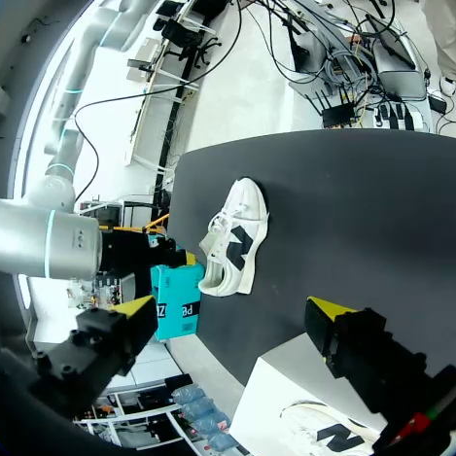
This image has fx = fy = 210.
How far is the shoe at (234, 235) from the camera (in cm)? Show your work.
True size ~ 28.3 cm
Endpoints: (217, 296), (250, 179)
Size in pixels = sqrt((250 - 217)**2 + (296 - 179)**2) = 122 px
Depth = focal length * true size / size in pixels = 210 * 28.3 / 122 = 48.7 cm
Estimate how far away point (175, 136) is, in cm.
311.3
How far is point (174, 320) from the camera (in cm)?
63.4
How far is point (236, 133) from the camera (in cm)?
183.1
